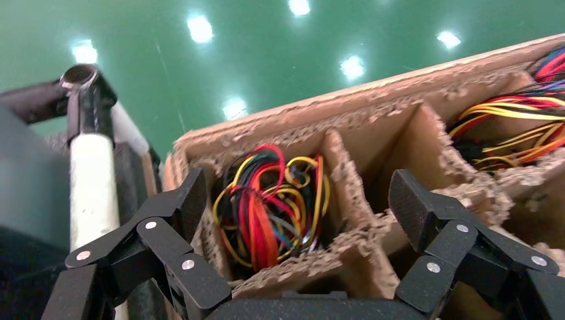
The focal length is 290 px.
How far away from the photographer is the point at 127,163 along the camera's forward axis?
0.282 metres

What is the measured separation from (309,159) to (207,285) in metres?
0.143

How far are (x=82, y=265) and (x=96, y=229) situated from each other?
0.110 m

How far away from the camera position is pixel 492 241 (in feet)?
0.327

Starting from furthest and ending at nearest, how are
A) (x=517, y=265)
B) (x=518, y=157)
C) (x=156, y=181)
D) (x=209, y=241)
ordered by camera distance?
(x=156, y=181) → (x=518, y=157) → (x=209, y=241) → (x=517, y=265)

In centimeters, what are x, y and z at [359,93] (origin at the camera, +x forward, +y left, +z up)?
(20.8, -5.5, 5.0)

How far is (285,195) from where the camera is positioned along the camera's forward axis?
204mm

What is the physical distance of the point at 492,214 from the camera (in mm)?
188

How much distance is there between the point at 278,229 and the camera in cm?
18.9

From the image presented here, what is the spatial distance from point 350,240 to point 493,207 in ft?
0.331

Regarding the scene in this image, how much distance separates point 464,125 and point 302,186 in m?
0.166

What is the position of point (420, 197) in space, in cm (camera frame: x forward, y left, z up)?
(12.6, -6.0, -1.5)

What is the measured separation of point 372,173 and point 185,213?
0.717 feet

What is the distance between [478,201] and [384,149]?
9.2cm

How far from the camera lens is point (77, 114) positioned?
0.222m

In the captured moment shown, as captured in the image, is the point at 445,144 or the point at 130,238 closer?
the point at 130,238

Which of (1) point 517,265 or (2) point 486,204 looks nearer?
(1) point 517,265

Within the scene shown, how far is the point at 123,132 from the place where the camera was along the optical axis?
283mm

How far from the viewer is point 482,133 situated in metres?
0.261

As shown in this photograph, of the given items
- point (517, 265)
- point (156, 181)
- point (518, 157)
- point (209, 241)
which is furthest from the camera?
point (156, 181)

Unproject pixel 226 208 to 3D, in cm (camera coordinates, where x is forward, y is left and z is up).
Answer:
(18.9, 3.7, -2.9)

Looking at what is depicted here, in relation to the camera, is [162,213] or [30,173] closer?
[162,213]

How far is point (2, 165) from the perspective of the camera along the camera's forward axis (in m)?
0.190
